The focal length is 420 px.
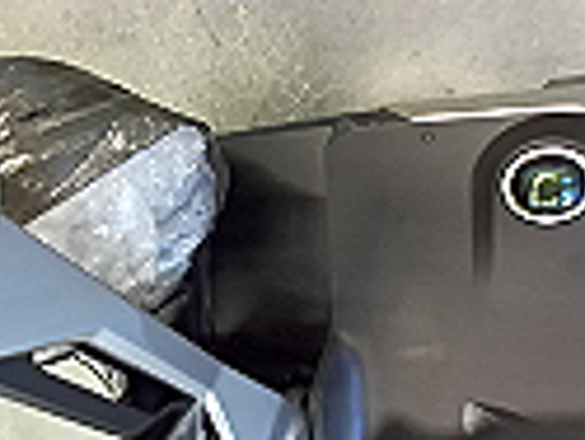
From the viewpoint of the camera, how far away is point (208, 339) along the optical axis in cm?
52.2

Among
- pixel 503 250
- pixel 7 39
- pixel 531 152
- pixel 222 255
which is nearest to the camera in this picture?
pixel 531 152

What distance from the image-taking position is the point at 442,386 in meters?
0.348

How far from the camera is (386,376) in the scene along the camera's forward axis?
0.370 meters

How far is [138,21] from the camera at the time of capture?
0.832 m

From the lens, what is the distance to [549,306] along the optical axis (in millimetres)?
306

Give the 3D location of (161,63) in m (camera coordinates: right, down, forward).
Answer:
(-0.259, -0.310, 0.824)

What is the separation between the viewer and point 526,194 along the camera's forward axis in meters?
0.299

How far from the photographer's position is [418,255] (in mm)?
350

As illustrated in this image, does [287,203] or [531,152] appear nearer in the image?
[531,152]

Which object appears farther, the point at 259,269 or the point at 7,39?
the point at 7,39

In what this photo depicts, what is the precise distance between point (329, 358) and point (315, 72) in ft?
1.480

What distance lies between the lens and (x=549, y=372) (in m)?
0.310

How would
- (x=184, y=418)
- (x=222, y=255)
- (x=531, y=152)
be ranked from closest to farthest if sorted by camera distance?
1. (x=184, y=418)
2. (x=531, y=152)
3. (x=222, y=255)

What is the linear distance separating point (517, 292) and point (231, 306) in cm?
31.2

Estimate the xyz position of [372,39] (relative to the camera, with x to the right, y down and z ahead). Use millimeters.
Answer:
(113, -257, 607)

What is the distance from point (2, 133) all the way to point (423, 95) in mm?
497

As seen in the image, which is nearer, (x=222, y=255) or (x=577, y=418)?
(x=577, y=418)

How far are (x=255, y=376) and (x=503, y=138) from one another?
0.315 meters

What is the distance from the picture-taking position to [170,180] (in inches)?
14.03

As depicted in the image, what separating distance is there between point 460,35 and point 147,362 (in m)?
0.534

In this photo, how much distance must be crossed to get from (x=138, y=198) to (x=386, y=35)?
0.437 metres

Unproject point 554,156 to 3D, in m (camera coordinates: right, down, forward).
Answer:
(0.172, -0.042, 0.284)
